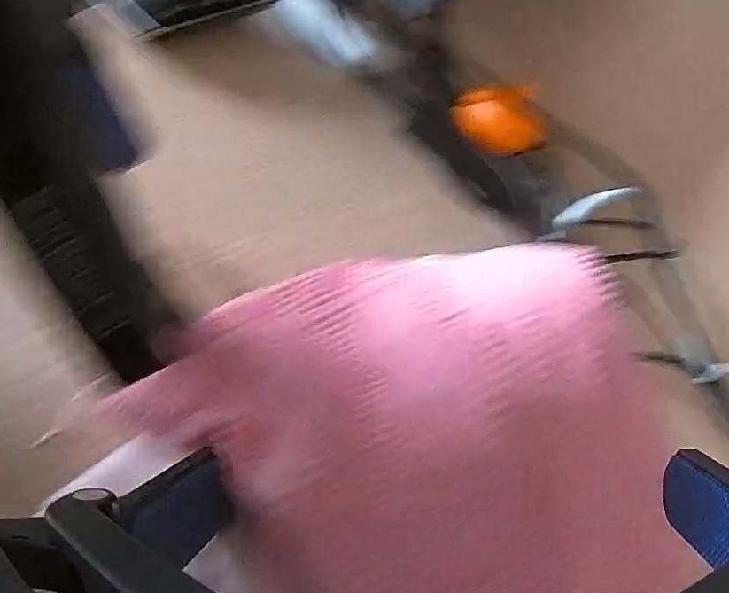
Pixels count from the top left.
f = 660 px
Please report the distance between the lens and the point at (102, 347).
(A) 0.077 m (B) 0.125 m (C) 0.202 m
B
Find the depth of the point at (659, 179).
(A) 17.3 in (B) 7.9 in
A
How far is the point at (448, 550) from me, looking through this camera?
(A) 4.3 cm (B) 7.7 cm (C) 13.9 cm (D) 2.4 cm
C
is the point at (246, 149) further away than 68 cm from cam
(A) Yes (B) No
B
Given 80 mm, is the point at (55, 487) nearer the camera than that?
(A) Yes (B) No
B
